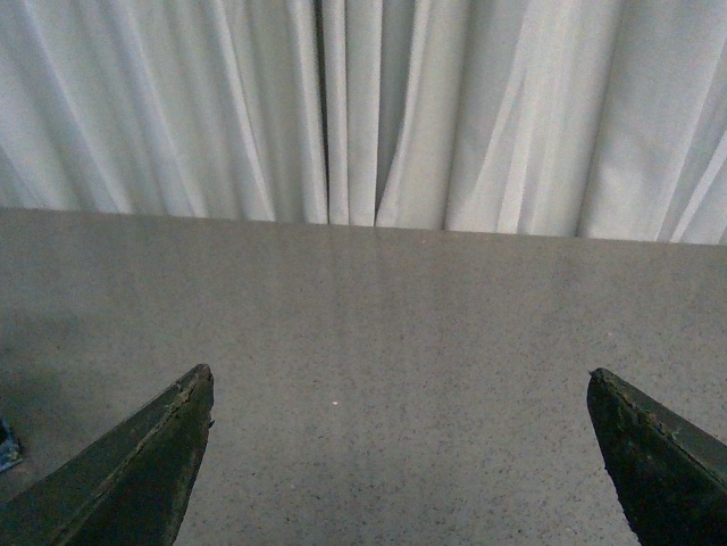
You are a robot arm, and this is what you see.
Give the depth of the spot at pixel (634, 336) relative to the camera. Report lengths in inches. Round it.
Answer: 18
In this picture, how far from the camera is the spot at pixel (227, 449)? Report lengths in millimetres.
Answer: 355
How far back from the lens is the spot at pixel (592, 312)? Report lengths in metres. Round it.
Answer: 0.48
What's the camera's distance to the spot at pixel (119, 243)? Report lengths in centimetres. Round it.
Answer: 67
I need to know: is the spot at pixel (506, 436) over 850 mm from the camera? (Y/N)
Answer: N
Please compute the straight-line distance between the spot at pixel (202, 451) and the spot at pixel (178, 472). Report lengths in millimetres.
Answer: 10
